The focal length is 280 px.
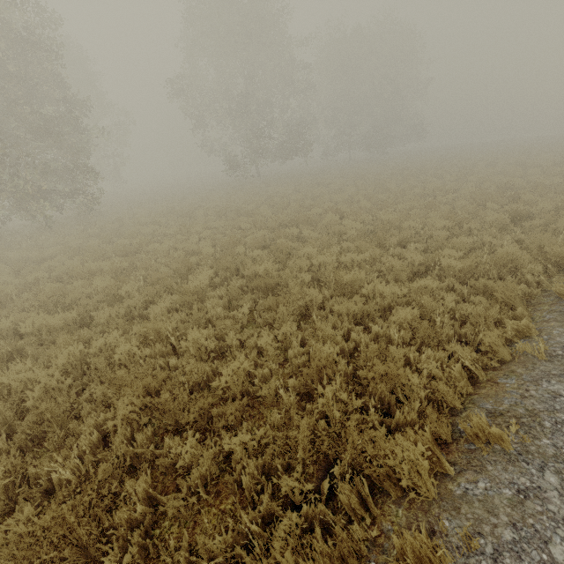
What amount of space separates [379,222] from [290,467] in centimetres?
961

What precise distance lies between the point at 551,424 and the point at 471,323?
2489 mm

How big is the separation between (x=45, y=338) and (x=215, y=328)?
3865mm

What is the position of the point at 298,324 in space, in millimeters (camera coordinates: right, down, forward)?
(345, 905, 5969)

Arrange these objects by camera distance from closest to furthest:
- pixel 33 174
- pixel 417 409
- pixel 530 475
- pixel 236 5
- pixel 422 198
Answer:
pixel 530 475
pixel 417 409
pixel 422 198
pixel 33 174
pixel 236 5

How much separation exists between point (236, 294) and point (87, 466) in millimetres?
4236

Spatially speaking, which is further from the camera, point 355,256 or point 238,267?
point 238,267

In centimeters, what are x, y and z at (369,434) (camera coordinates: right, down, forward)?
(92, 161, 297)

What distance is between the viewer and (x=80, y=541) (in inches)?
106

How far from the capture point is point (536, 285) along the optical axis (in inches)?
235

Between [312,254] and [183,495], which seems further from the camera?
[312,254]

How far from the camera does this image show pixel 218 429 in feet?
12.7

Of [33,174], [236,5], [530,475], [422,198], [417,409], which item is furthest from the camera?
[236,5]

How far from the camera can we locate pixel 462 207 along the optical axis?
11.8m

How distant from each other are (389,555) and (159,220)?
52.3ft

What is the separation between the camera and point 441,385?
3551 millimetres

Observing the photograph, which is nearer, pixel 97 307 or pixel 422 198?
pixel 97 307

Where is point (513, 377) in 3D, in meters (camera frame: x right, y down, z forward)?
(3.00, 1.24, 3.65)

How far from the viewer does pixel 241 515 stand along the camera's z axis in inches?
110

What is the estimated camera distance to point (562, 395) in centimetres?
319

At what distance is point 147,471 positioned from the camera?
3.02 m

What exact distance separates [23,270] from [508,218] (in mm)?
17115
